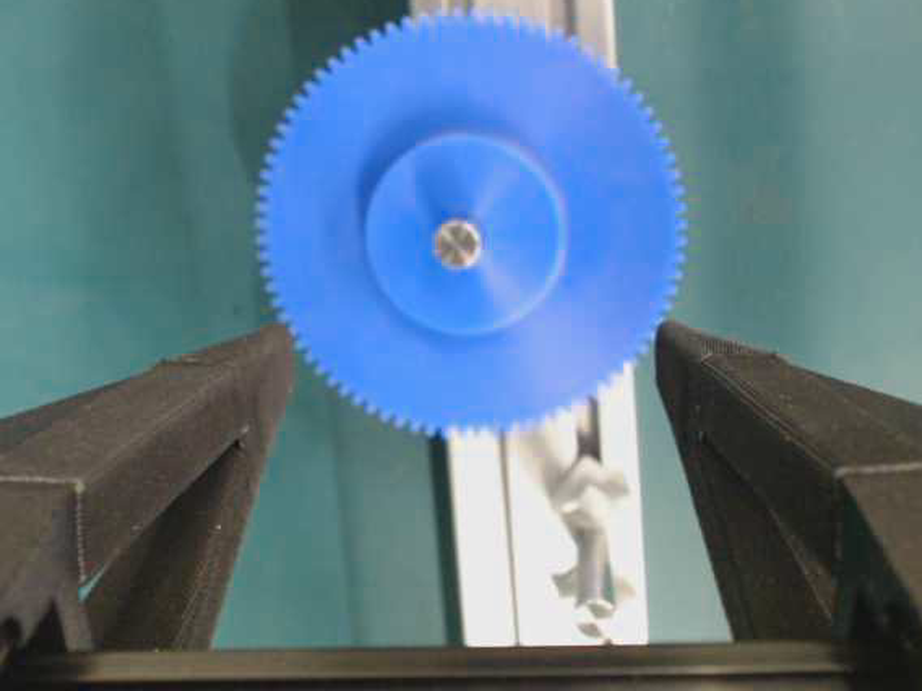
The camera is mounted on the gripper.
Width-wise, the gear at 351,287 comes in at 12.5 centimeters.
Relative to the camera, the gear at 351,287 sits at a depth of 30.5 centimeters.
